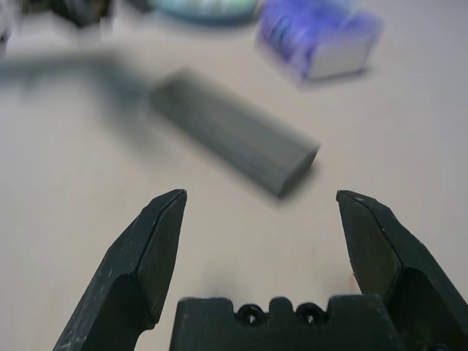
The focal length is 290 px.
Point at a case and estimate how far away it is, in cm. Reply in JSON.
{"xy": [234, 131], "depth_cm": 22.9}
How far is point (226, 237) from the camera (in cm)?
19.6
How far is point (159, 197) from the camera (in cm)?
11.1
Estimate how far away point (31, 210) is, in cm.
18.9
